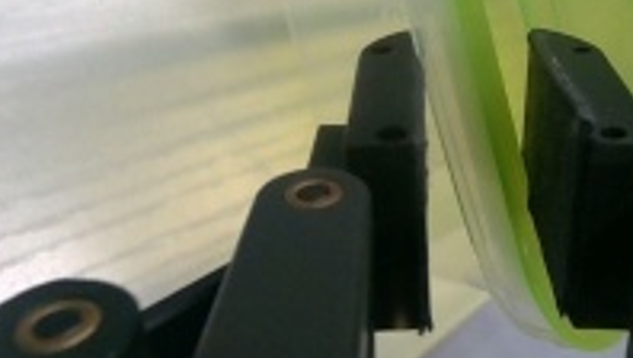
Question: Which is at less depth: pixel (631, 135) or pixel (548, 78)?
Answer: pixel (631, 135)

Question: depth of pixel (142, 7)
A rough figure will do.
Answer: 38 centimetres

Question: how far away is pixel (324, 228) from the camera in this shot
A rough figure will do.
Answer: 7 centimetres

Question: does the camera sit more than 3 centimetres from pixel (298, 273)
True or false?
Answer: true

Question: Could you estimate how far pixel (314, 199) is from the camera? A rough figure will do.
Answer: 8 centimetres

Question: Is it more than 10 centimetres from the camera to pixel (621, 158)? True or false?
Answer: false

